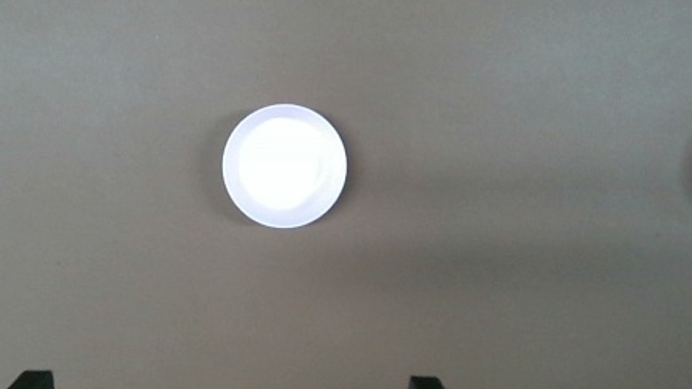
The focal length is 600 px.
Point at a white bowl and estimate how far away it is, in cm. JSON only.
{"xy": [284, 166], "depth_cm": 61.7}
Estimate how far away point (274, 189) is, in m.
0.617
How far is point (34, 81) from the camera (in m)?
0.608
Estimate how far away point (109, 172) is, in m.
0.619
